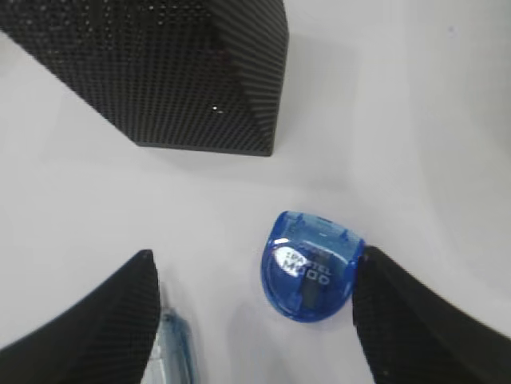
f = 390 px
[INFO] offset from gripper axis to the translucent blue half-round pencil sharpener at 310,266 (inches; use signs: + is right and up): (0.9, -0.8)
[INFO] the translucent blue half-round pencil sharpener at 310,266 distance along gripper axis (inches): 0.9
